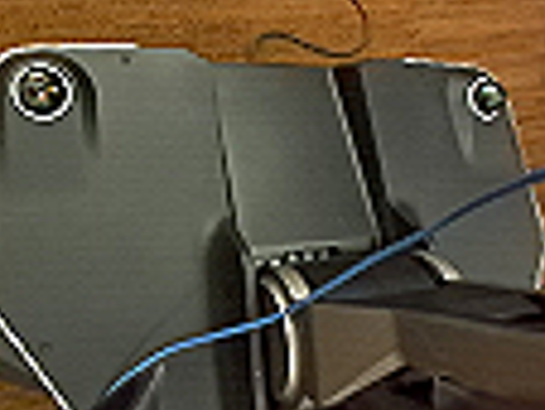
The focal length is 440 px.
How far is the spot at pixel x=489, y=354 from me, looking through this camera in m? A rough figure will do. 0.20
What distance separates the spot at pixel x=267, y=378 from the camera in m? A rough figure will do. 0.36
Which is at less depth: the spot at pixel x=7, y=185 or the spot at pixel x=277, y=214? spot at pixel x=7, y=185
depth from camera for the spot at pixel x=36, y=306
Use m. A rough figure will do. 0.36
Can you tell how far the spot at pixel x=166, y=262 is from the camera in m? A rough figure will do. 0.40
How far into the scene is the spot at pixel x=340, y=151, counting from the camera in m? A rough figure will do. 0.55
